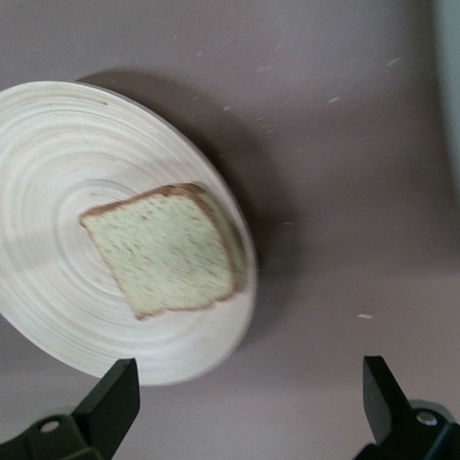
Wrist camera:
Input: The plate @ <37, 164>: how do the jaws need to move on all three axes to get there in centimetres? Leave out the unit. Count left and down and forward as positive.
Output: 20.0, -9.3, 18.7
Input: The toast @ <165, 248>: left or right of the hand?
Output: left
Input: How far in front of the end effector tip, along its axis, is the toast @ <165, 248> in centimetres? Leave out the unit.
Output: 18.9
Input: Is moving up or moving down in the wrist cam view what aims the gripper at the toast @ <165, 248>?
Output: up
